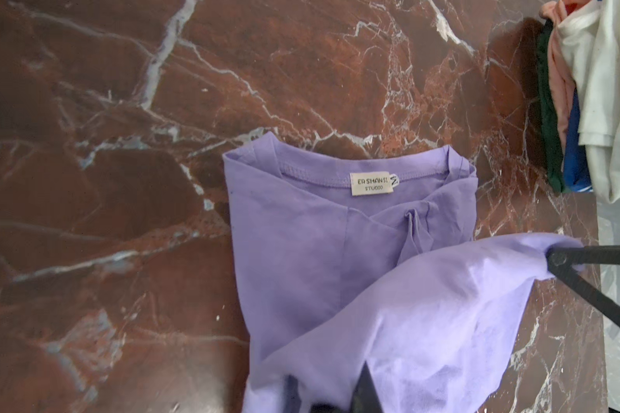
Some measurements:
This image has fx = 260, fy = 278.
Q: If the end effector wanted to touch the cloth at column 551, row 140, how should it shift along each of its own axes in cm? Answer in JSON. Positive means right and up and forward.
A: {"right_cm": 29.6, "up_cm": 2.1, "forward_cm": 31.8}
